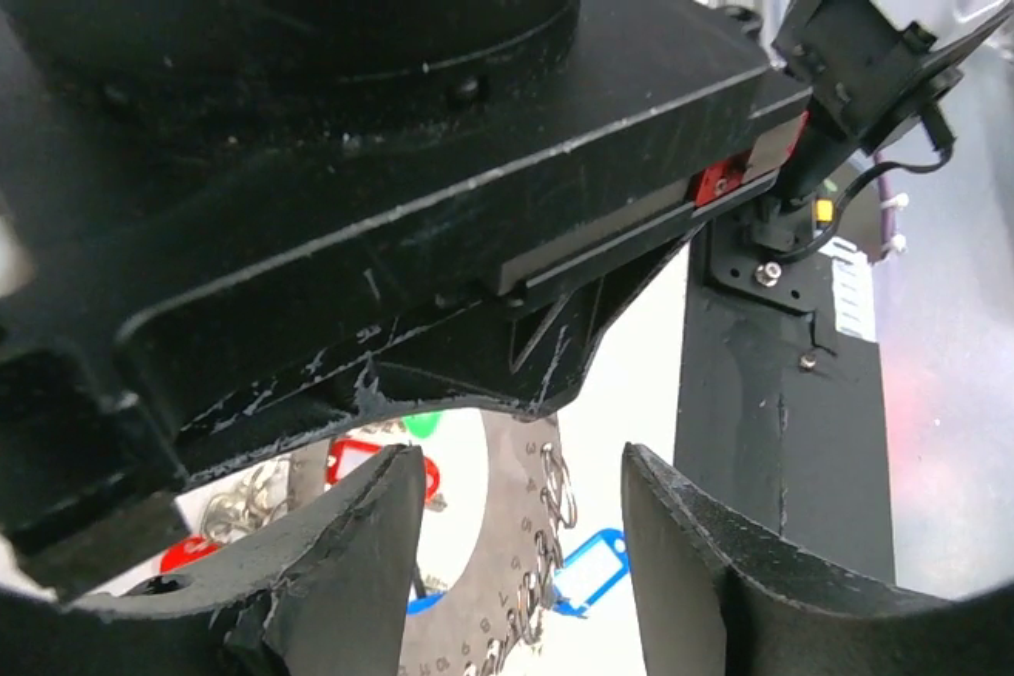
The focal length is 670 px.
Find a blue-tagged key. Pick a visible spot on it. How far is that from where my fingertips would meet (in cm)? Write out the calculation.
Where the fingertips would meet: pixel (519, 460), depth ≈ 14.9 cm
Blue-tagged key: pixel (596, 564), depth ≈ 30.4 cm
Forward = object depth - fingertip depth = 30.4 - 14.9 = 15.5 cm
Right of the fingertips ≈ 3.3 cm
Down from the fingertips ≈ 6.6 cm
Distance = √(forward² + right² + down²) = √(15.5² + 3.3² + 6.6²) = 17.2 cm
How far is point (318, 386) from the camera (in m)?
0.098
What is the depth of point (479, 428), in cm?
31.4
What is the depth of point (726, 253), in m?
0.390
